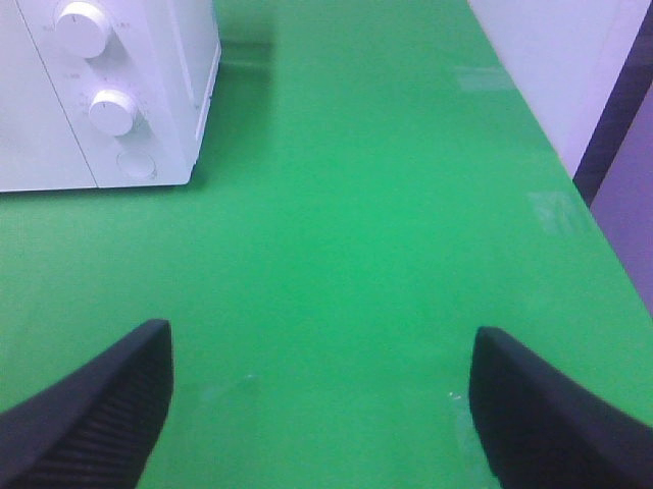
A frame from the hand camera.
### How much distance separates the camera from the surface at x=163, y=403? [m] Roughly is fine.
About 0.11 m

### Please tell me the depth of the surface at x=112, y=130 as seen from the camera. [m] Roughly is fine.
About 0.45 m

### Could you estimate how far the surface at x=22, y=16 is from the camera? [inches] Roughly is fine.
About 15 in

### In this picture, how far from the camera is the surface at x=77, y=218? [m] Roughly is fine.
About 0.51 m

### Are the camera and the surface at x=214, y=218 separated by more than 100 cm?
Nope

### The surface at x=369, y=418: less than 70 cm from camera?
Yep

